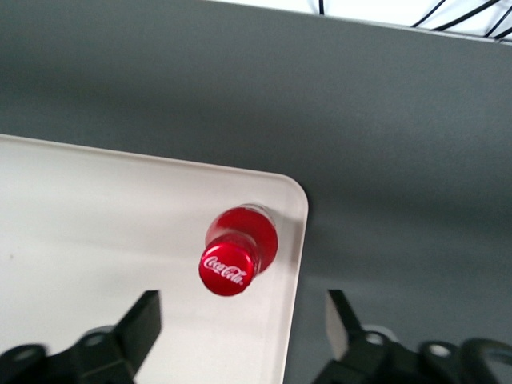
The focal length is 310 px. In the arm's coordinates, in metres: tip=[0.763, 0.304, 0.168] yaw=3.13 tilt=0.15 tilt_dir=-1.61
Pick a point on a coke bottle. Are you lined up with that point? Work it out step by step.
Coke bottle: at (237, 254)
Spot straight below the gripper: (242, 286)
Offset right in the picture ~ -0.003 m
Offset up in the picture ~ 0.019 m
Picture right, in the arm's axes = (cos(yaw), sin(yaw)) = (cos(3.13), sin(3.13)) = (-1.000, 0.012)
Picture up, in the arm's axes = (-sin(yaw), cos(yaw)) = (-0.012, -1.000)
Move = offset right * picture right + offset up * picture up = -0.003 * (-1.000, 0.012) + 0.019 * (-0.012, -1.000) = (0.003, -0.019) m
Goal = tip + move = (0.763, 0.304) + (0.003, -0.019) = (0.766, 0.285) m
Distance to move = sqrt(0.003**2 + (-0.019)**2) = 0.019 m
Lined up (within 0.02 m)? 0.019 < 0.02, so yes
